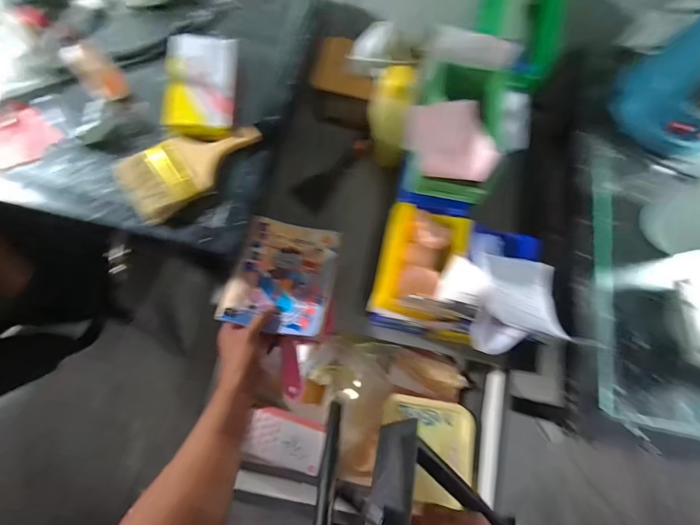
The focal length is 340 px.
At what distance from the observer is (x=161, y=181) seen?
458 millimetres

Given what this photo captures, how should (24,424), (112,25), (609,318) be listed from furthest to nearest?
1. (24,424)
2. (112,25)
3. (609,318)

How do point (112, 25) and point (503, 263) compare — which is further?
point (112, 25)

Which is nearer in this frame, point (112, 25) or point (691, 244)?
point (691, 244)

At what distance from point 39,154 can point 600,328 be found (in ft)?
2.656

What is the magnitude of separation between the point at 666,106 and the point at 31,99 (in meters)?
0.877

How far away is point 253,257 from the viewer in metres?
0.583

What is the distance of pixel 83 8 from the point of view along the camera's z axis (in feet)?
1.717

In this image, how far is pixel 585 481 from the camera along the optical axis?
1.114 meters

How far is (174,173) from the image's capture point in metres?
0.464

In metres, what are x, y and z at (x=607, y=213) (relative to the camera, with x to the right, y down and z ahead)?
(0.371, -0.070, 0.491)

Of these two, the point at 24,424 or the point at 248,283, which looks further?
the point at 24,424

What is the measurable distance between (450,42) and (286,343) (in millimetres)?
488

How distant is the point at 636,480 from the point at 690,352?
1.002m

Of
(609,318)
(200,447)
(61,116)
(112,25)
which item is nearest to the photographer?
(200,447)

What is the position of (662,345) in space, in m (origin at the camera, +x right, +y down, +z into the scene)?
(0.411, 0.109, 0.447)

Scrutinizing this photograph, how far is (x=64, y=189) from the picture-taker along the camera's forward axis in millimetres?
481

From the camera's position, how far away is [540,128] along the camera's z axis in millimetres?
751

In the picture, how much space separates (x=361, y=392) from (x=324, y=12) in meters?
0.706

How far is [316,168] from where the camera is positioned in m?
0.747

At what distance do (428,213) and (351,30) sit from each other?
1.294 feet

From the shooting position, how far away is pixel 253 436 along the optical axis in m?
0.623

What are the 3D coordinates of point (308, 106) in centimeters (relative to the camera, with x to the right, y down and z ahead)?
(-8.2, -30.8, 67.5)
